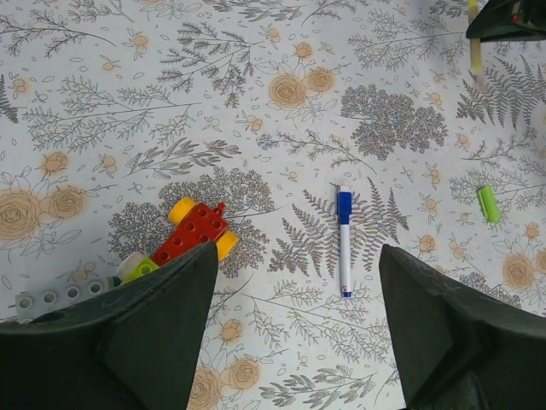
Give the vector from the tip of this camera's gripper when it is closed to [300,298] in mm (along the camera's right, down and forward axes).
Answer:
(17, 69, 202)

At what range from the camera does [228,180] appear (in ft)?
1.199

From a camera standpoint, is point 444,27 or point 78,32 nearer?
point 78,32

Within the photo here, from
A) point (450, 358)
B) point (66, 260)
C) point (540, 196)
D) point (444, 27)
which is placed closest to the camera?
point (450, 358)

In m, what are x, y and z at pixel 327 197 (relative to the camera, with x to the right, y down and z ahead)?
(0.056, -0.007, 0.376)

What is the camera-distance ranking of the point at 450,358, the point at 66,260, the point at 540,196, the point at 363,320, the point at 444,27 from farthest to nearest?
the point at 444,27, the point at 540,196, the point at 363,320, the point at 66,260, the point at 450,358

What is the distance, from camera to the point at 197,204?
0.331 metres

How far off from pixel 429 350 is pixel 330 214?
286 millimetres

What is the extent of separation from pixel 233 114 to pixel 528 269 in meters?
0.369

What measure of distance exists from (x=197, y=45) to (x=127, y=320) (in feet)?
1.213

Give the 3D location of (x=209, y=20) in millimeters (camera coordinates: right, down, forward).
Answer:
(-67, -197, 399)

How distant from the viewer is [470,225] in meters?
0.392

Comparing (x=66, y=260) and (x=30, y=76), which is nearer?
(x=66, y=260)

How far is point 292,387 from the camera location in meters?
0.333

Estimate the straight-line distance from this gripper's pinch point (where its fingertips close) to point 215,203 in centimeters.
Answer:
22.1

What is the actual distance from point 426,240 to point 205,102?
0.272 metres

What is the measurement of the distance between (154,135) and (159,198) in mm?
63

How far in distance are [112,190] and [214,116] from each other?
0.394 feet

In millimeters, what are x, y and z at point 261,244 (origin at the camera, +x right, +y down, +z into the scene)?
(-10, 38, 357)

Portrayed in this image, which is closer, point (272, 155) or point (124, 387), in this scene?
point (124, 387)

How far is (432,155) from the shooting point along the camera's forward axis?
1.324ft

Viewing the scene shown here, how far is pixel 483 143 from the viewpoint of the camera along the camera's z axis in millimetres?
417

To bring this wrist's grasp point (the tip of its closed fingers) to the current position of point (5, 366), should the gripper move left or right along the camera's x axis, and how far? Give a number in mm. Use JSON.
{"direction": "left", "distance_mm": 46}

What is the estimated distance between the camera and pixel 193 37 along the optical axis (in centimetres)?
39.3

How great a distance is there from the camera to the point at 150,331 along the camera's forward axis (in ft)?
0.293

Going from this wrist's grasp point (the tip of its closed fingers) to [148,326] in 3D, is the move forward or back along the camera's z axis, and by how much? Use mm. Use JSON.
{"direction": "back", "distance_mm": 61}

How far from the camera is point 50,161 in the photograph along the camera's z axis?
0.347m
